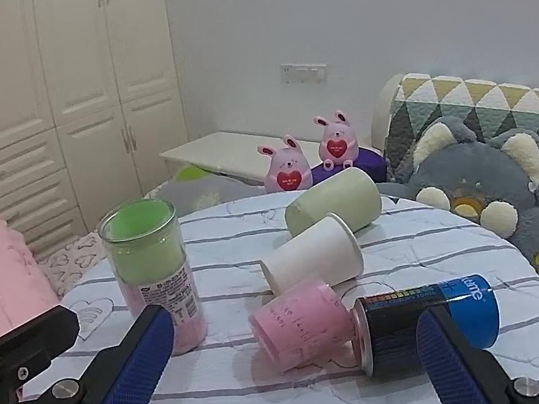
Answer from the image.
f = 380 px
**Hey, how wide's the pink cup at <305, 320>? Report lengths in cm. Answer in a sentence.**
In reality, the pink cup at <305, 320> is 7.1 centimetres wide.

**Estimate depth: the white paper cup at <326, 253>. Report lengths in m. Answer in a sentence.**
The white paper cup at <326, 253> has a depth from the camera of 0.372 metres.

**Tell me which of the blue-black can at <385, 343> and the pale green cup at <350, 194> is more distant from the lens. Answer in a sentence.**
Ranking the blue-black can at <385, 343> and the pale green cup at <350, 194> by depth, the farther comes out as the pale green cup.

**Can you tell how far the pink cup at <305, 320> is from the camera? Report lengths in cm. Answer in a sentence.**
The distance between the lens and the pink cup at <305, 320> is 29.0 centimetres.

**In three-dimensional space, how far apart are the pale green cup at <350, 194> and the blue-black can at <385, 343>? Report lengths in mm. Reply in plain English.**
Straight-line distance, the pale green cup at <350, 194> to the blue-black can at <385, 343>: 236 millimetres.

